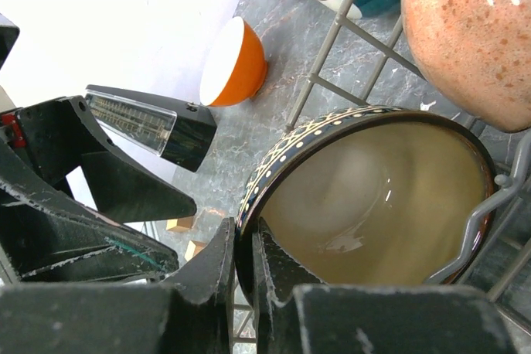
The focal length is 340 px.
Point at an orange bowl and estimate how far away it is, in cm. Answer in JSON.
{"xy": [234, 66], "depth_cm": 38.2}
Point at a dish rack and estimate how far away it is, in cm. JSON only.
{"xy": [516, 183], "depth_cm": 13.2}
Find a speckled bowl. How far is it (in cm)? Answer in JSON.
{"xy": [321, 134], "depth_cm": 11.8}
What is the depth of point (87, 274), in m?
0.186
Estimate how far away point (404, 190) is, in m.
0.162
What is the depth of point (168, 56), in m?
0.673
